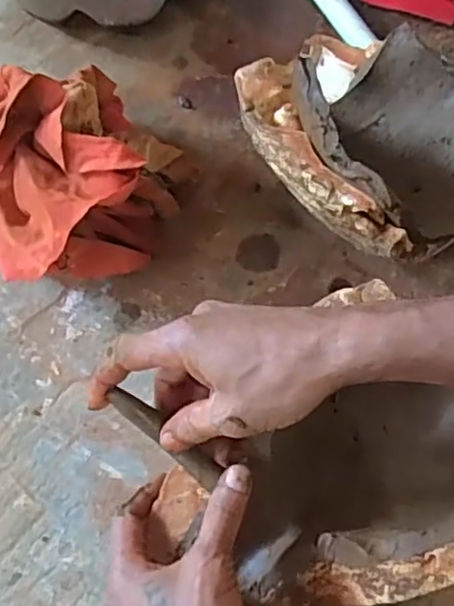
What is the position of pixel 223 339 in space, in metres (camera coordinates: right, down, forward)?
(-0.002, 0.020, 0.349)

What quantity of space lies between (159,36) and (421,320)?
0.46 m

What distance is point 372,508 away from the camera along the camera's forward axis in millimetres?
426

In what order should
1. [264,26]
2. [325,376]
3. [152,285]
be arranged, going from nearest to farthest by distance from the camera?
[325,376]
[152,285]
[264,26]

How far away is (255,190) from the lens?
1.899ft

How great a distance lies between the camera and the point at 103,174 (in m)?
0.43

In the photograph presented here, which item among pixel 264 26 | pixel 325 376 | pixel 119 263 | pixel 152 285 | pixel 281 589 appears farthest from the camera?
pixel 264 26

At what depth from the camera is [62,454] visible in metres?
0.49

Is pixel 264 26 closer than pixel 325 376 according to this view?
No

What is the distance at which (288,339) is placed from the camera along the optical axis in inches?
13.28

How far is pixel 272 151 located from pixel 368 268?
0.14 meters

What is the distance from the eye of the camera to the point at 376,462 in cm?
46.1

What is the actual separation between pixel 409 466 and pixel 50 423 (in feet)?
0.89

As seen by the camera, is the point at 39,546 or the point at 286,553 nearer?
the point at 286,553

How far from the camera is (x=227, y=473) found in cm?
38.7

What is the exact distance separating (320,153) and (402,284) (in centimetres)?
14.5

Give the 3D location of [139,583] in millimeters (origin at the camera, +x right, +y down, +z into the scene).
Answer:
(-49, 158, 357)

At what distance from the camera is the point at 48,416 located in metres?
0.50

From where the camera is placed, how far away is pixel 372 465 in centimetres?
46.1

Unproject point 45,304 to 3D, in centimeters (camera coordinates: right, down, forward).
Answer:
(-15.0, 0.2, 53.5)

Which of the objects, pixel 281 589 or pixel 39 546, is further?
pixel 39 546

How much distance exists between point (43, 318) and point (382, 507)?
0.998 ft

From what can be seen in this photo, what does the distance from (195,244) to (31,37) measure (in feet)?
0.93
